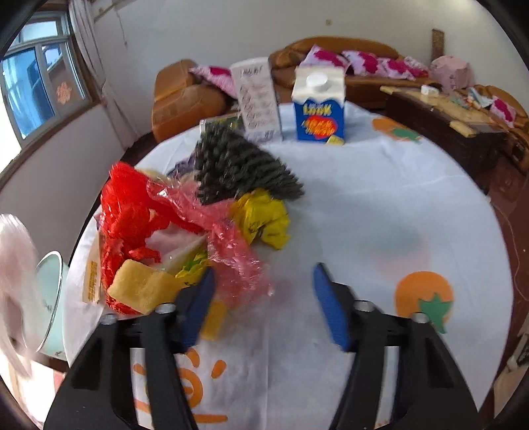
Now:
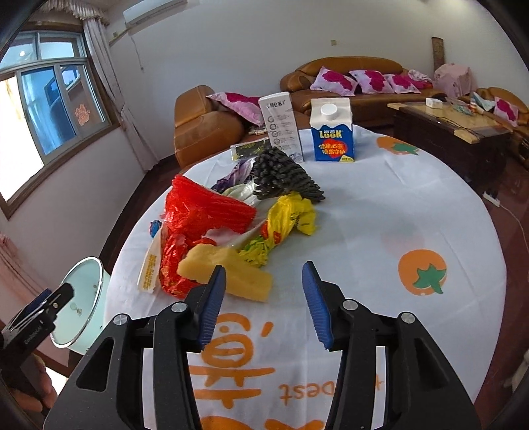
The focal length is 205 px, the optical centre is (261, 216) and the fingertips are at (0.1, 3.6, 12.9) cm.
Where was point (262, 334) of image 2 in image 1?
[212, 375]
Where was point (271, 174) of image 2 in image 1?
[217, 168]
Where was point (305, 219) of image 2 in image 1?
[273, 228]
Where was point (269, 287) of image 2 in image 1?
[222, 317]
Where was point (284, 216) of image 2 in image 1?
[242, 226]
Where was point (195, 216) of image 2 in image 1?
[130, 219]
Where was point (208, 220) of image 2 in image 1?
[151, 220]
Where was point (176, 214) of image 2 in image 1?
[108, 215]
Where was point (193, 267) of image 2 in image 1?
[122, 290]
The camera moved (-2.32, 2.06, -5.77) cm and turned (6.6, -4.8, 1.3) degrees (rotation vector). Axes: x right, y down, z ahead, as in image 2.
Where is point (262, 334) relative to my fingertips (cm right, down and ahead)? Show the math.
Match in image 1: (212, 375)
Lens distortion: too large to triangulate
Depth ≈ 15.3 cm
Right of the camera ≈ 0.0 cm
Down from the camera ≈ 10.0 cm
Offset = (right, down, depth) − fingertips = (0.0, 10.0, 15.3) − (0.1, 3.6, 12.9) = (-0.1, 6.4, 2.4) cm
Would the fingertips close on that exact spot? no
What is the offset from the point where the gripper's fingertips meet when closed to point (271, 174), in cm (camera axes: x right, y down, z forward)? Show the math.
Match in image 1: (217, 168)
Lens distortion: small
With the camera's turn undone = (217, 168) rotated by (-6.6, 4.8, -1.3) degrees = (235, 194)
Shift in x = 235 − 271 = -36 px
Pixels from centre = 235 − 261 = -26 px
Depth = (focal length × move right − pixels from centre × move ahead) / shift = (205 × (-2.32) − (-26) × (-5.77)) / (-36) = (-475.6 − 150.02) / (-36) = -625.62 / (-36) = 17.4 cm
Right of the camera = (x − centre x) × depth / focal length = (271 − 261) × 17.4 / 205 = 0.8 cm
Down from the camera = (y − centre y) × depth / focal length = (174 − 216) × 17.4 / 205 = -3.6 cm
Offset = (right, down, depth) − fingertips = (0.8, -3.6, 17.4) − (0.1, 3.6, 12.9) = (0.7, -7.2, 4.5) cm
Would the fingertips close on that exact spot? no
